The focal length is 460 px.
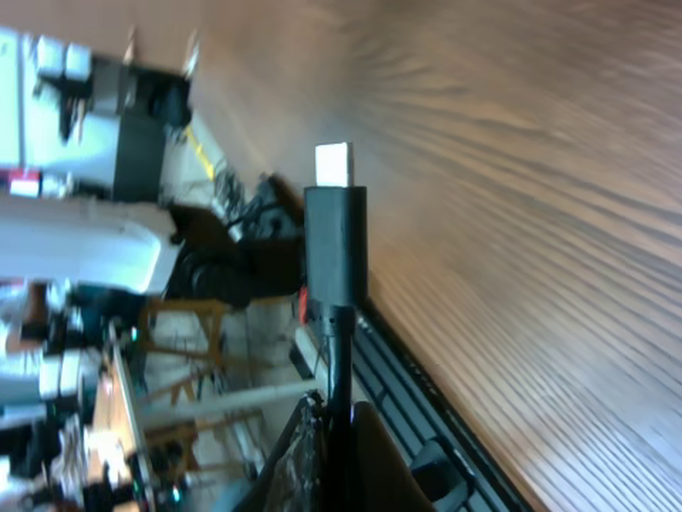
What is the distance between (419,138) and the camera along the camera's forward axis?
1.239ft

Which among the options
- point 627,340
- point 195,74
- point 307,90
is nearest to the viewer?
point 627,340

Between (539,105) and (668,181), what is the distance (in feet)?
0.300

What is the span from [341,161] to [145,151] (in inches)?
177.80

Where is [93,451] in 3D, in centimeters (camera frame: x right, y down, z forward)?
(-101.0, 79.5, 188.1)

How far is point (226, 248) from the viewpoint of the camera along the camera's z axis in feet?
1.279

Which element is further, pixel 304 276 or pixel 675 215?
pixel 304 276

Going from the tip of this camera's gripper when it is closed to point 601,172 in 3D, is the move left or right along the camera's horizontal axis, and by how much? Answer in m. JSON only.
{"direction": "right", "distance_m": 0.148}

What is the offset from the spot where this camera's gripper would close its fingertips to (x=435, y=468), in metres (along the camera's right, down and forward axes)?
(0.069, 0.123, 0.245)

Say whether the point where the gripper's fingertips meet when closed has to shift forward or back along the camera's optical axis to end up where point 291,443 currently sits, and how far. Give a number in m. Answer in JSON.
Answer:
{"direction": "back", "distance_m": 0.022}

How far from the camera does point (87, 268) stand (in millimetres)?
343

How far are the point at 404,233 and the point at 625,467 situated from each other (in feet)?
0.736

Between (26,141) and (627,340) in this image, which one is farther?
(26,141)

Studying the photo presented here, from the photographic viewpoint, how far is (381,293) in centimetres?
42.1

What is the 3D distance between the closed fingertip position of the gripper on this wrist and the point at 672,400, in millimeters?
222

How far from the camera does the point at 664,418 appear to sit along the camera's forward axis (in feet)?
0.774

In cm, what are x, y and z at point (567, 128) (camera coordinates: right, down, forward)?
(13.7, -7.7, 27.5)

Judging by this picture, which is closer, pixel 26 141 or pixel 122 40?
pixel 122 40

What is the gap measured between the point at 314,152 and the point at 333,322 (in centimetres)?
44.3

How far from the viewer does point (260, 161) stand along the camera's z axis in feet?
2.042

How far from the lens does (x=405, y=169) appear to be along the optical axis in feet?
1.289

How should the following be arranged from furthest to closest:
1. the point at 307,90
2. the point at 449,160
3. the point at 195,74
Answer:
the point at 195,74 > the point at 307,90 > the point at 449,160

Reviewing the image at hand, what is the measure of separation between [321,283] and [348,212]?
14 mm

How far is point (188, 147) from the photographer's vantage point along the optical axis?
12.906 feet

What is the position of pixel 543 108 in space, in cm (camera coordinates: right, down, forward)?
(12.8, -9.3, 28.8)

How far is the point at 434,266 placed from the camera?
369mm

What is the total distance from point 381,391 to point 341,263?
1.111 feet
